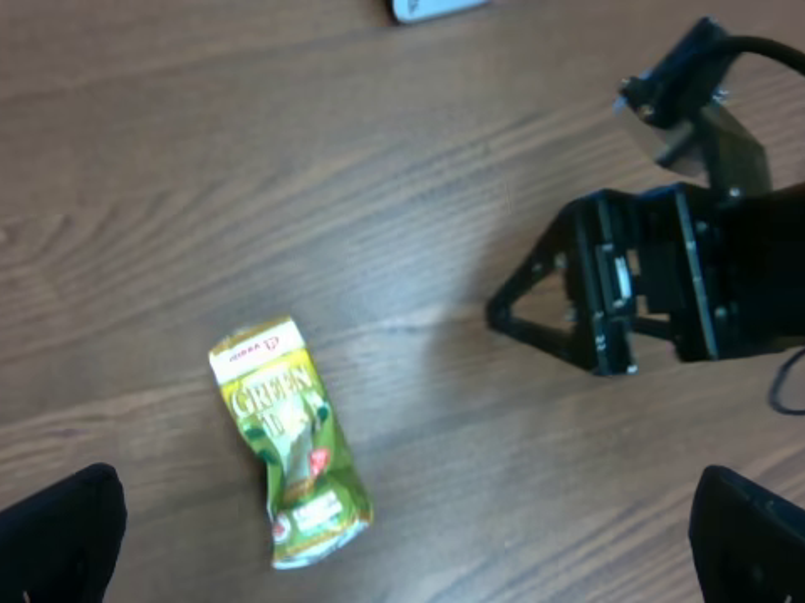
Tell me which way, left or right, the TCP should go for the green packet at [275, 399].
left
How far ahead along the tool axis is the green packet at [275, 399] from the TCP? Give it in centimetres. Just the number.
17.7
